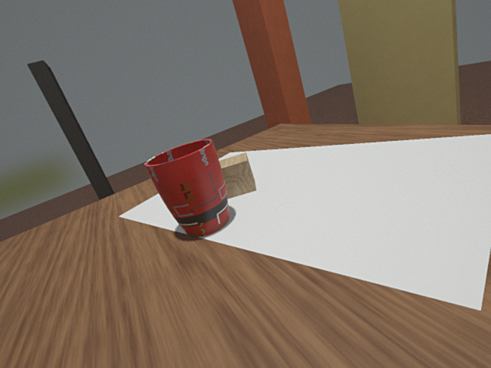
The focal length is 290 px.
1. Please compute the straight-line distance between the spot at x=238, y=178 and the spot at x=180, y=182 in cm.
About 11.3 centimeters
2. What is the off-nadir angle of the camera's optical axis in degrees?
About 70°
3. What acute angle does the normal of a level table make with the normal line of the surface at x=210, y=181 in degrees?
About 86°
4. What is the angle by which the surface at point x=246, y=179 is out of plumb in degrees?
About 0°
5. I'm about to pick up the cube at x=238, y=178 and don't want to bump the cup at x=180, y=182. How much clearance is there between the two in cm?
About 2.6 centimeters
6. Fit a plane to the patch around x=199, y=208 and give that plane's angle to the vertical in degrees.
About 9°
